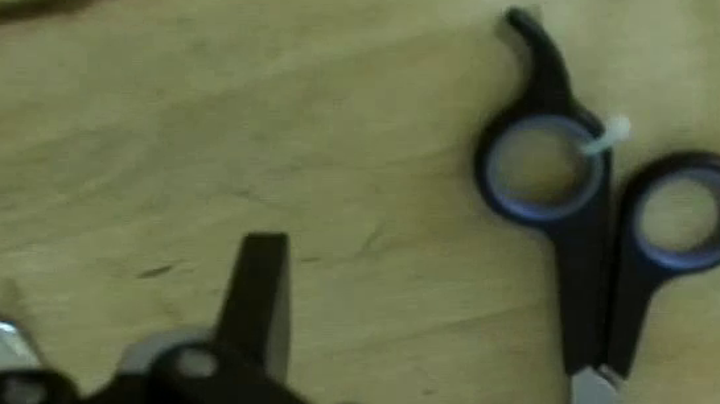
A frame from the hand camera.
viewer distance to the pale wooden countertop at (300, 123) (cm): 21
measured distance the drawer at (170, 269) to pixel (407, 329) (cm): No drawer visible.
